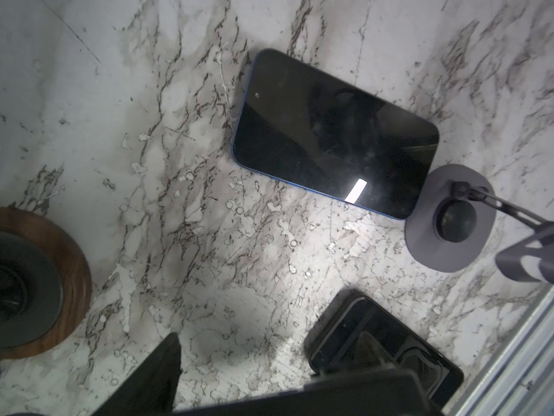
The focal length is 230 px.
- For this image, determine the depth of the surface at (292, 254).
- Depth: 7.0 inches.
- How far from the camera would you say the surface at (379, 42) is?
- Roughly 6.6 inches.
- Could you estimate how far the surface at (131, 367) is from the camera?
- Roughly 6.4 inches.
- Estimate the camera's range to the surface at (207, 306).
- I'd say 6.6 inches.
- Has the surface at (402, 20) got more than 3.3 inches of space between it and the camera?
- Yes
